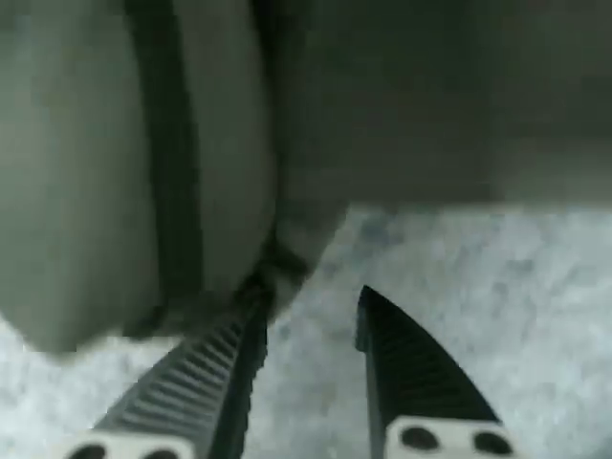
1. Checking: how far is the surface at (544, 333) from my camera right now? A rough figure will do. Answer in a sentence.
Seen from the camera, the surface at (544, 333) lies at a depth of 133 mm.
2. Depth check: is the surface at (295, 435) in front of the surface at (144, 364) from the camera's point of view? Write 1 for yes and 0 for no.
0
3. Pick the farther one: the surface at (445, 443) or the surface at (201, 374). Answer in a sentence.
Out of the surface at (445, 443) and the surface at (201, 374), the one further from the camera is the surface at (201, 374).
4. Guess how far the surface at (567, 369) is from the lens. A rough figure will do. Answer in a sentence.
From the lens, the surface at (567, 369) is about 149 mm away.
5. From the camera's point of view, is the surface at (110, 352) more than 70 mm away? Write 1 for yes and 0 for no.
1
